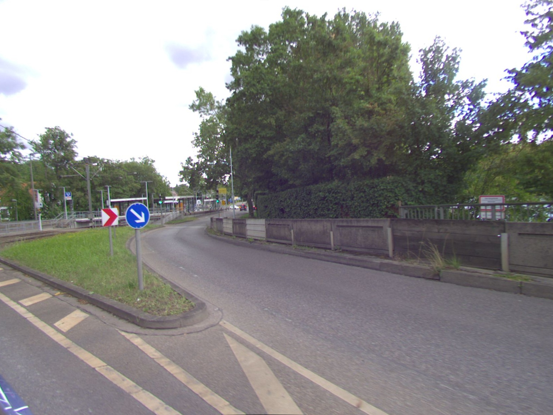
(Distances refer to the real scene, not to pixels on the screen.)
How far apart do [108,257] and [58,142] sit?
5407 centimetres

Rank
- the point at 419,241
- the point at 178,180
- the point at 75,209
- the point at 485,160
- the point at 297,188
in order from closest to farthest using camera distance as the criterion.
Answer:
the point at 419,241
the point at 485,160
the point at 297,188
the point at 178,180
the point at 75,209

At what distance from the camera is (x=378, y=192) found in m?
10.5

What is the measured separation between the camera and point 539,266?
5912mm

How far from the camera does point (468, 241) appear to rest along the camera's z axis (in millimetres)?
6861

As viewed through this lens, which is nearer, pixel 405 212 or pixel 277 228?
pixel 405 212

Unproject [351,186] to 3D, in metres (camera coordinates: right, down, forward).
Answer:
(2.66, -0.70, 12.29)

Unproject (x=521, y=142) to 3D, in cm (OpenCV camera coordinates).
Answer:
(755, -195, 1086)

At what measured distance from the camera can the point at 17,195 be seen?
4413 centimetres

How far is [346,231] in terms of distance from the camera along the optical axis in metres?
9.65

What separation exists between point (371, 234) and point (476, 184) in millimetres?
4322

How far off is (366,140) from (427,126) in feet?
5.61

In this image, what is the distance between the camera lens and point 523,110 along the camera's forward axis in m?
8.82

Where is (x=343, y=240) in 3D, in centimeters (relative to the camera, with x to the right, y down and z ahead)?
(189, 92, 980)

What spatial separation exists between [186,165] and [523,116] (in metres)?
35.6

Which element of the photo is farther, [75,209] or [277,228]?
[75,209]

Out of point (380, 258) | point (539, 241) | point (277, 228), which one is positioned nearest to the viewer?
point (539, 241)

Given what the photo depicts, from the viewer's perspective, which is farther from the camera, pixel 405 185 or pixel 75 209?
pixel 75 209

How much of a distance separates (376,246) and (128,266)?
645cm

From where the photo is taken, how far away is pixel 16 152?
1676 inches

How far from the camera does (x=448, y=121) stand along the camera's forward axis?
30.8 feet

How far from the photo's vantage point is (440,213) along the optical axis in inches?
418

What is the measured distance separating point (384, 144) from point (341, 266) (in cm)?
405
